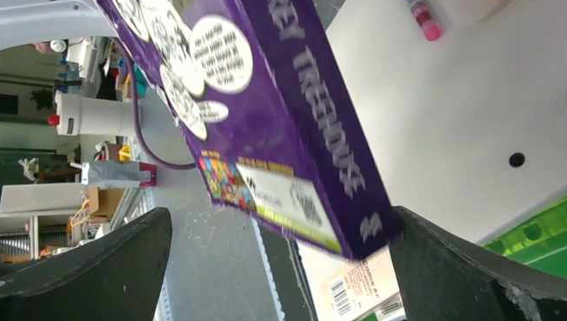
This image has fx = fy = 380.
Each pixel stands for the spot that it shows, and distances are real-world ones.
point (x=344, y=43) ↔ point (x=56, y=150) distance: 563.6 centimeters.
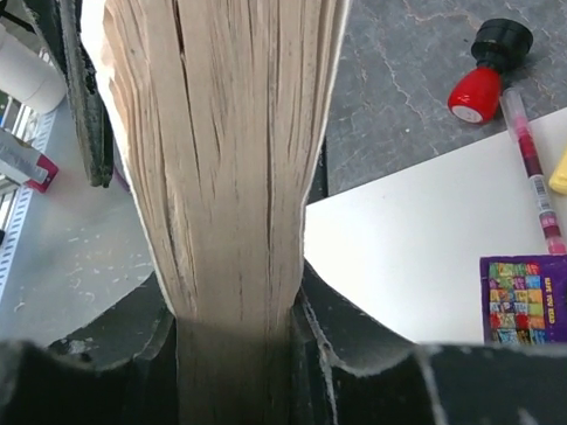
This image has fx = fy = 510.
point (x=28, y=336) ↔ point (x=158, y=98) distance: 59.8 centimeters.
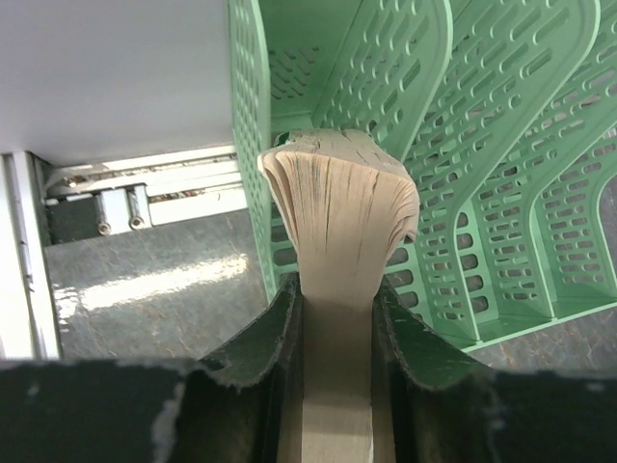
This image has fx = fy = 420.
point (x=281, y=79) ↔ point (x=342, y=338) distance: 27.2 centimeters.
